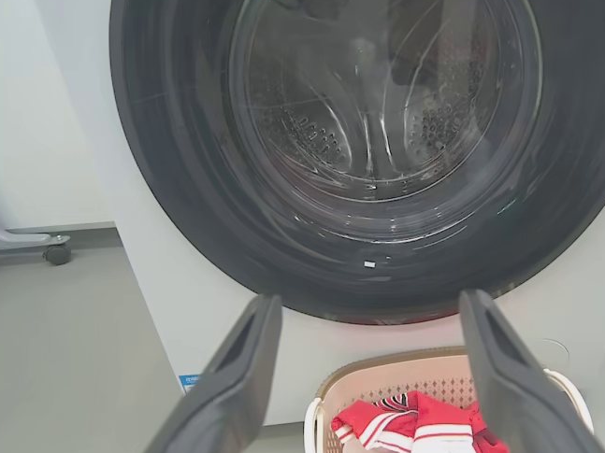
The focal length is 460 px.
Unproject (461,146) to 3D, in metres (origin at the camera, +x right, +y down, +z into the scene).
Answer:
(0.140, -0.071, 0.391)

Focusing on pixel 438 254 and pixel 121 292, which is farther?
pixel 121 292

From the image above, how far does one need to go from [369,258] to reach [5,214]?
93.6cm

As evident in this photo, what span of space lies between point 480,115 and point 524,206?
8.7 cm

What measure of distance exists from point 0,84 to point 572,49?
958 millimetres

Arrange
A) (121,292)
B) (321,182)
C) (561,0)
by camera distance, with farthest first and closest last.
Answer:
(121,292) → (321,182) → (561,0)

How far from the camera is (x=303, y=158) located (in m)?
0.410

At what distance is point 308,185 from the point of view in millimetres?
421

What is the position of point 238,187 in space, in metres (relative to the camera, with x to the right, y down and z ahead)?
(-0.051, -0.032, 0.388)

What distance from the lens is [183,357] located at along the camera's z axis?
0.523 meters

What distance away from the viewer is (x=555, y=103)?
33.8cm

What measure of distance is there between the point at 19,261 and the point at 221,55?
0.902 metres

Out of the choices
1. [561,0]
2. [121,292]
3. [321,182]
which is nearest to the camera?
[561,0]

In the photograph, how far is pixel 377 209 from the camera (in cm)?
42.4

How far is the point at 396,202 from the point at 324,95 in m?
0.116

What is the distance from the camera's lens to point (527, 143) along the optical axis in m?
0.360

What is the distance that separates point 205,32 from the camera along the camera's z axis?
0.338m

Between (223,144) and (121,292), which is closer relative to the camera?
(223,144)

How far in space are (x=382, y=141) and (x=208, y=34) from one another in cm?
16.7

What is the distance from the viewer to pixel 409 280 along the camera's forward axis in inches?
15.99

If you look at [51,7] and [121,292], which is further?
[121,292]

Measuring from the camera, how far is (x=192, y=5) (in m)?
0.324

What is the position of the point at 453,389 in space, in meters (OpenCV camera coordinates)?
(0.163, 0.177, 0.479)
